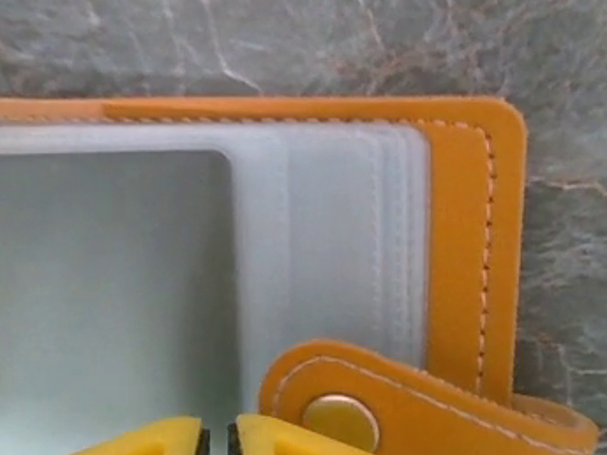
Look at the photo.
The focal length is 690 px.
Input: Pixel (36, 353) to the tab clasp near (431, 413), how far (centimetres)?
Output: 6.0 cm
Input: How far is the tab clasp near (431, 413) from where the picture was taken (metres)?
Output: 0.087 m
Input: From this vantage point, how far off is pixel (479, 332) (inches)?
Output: 3.7 in
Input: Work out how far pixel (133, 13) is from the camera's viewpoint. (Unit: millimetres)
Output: 99 mm
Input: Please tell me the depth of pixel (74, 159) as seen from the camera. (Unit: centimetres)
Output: 9.7 cm
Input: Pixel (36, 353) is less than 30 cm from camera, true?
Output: yes
